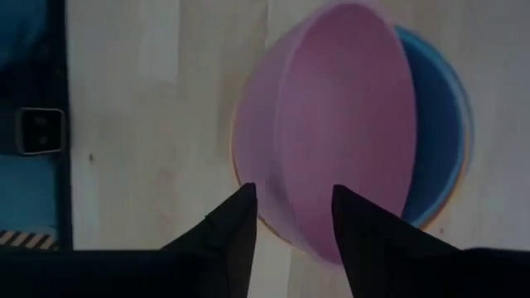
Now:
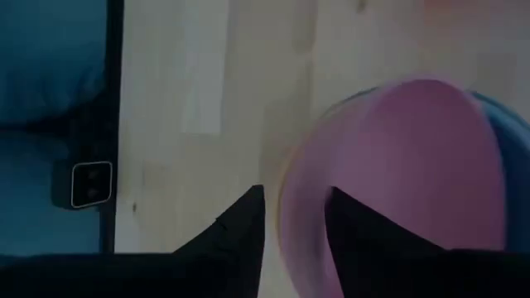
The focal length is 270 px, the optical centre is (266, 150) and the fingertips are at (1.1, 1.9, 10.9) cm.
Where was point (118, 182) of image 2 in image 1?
[70, 132]
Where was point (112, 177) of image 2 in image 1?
[63, 126]
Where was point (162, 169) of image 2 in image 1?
[118, 117]
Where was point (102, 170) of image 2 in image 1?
[51, 117]
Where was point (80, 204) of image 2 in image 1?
[30, 151]
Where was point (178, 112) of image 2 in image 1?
[132, 56]
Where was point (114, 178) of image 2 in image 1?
[66, 128]
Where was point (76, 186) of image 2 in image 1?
[25, 133]
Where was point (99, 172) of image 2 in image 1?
[49, 119]
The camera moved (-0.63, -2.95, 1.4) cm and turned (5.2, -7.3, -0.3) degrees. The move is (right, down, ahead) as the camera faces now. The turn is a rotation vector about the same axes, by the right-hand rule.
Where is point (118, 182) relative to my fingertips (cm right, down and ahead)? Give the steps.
Match in image 1: (70, 132)
Lens distortion: small
Without the rotation = (70, 132) rotated by (-5.2, 7.3, 0.3) degrees = (119, 156)
Disparity in y = 156 - 182 = -26 px
Pixels from centre = 156 - 150 = 6 px
Depth = (focal length * move down - pixels from centre * move ahead) / disparity = (270 * (-2.95) - 6 * 1.4) / (-26) = (-796.5 - 8.4) / (-26) = -804.9 / (-26) = 31.0 cm
Right of the camera ~ -17.3 cm
Down from the camera ~ 3.7 cm
Offset = (right, down, depth) - fingertips = (-17.3, 3.7, 31.0) - (1.1, 1.9, 10.9) = (-18.4, 1.8, 20.1) cm
Between the fingers? no
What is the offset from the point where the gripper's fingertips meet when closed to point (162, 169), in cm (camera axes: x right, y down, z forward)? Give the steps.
Match in image 1: (118, 117)
Lens distortion: small
Without the rotation = (118, 117) rotated by (-5.2, 7.3, 0.3) degrees = (161, 142)
Disparity in y = 142 - 169 = -27 px
Pixels from centre = 142 - 150 = -8 px
Depth = (focal length * move down - pixels from centre * move ahead) / disparity = (270 * (-2.95) - (-8) * 1.4) / (-27) = (-796.5 - (-11.2)) / (-27) = -785.3 / (-27) = 29.1 cm
Right of the camera = (x - centre x) * depth / focal length = (162 - 266) * 29.1 / 270 = -11.2 cm
Down from the camera = (y - centre y) * depth / focal length = (169 - 150) * 29.1 / 270 = 2.0 cm
Offset = (right, down, depth) - fingertips = (-11.2, 2.0, 29.1) - (1.1, 1.9, 10.9) = (-12.3, 0.1, 18.2) cm
Between the fingers? no
